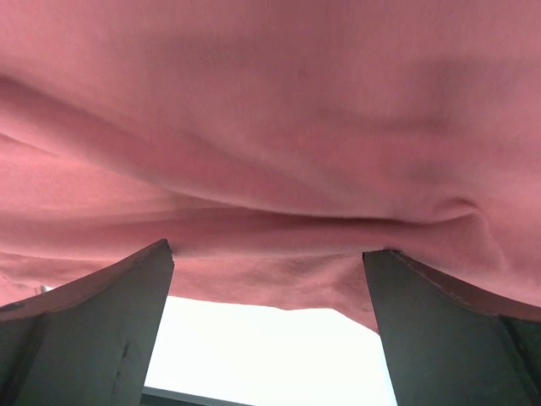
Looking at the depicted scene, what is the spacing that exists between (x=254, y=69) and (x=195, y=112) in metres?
0.028

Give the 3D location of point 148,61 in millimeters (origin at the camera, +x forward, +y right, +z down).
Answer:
(116, -44, -52)

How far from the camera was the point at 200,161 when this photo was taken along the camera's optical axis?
5.25 inches

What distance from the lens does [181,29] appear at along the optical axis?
0.108 metres

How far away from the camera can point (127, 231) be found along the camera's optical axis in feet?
0.525

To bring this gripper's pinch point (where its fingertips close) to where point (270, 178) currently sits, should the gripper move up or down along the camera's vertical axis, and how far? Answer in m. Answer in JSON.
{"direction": "up", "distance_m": 0.029}

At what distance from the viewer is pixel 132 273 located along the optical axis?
10.7 centimetres

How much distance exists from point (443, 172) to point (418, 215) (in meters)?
0.018

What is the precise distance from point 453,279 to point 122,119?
131 millimetres

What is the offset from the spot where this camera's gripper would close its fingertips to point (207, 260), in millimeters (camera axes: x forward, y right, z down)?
(21, -32, 10)

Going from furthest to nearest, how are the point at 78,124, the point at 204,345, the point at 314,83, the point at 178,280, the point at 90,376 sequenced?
1. the point at 204,345
2. the point at 178,280
3. the point at 78,124
4. the point at 314,83
5. the point at 90,376

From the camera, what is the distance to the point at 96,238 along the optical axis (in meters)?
0.164

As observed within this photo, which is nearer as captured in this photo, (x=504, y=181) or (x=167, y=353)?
(x=504, y=181)

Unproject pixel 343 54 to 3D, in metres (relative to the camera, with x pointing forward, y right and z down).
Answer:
(0.103, 0.023, -0.048)

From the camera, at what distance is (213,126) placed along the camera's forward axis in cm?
12.6

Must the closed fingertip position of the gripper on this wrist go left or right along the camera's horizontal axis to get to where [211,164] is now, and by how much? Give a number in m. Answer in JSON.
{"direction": "left", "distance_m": 0.023}

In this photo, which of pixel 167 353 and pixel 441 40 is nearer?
pixel 441 40

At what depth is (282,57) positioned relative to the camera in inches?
4.27

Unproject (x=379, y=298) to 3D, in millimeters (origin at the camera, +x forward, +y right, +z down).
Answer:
(129, 42, 36)

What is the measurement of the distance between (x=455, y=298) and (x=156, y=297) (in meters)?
0.103

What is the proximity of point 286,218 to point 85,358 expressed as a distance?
8.8 cm

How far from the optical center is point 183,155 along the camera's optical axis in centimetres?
13.3

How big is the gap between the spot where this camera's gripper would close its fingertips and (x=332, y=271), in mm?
34

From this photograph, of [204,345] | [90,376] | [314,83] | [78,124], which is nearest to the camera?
[90,376]

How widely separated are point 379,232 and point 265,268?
6.2cm

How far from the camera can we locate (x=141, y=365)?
11.4cm

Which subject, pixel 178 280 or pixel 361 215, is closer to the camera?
pixel 361 215
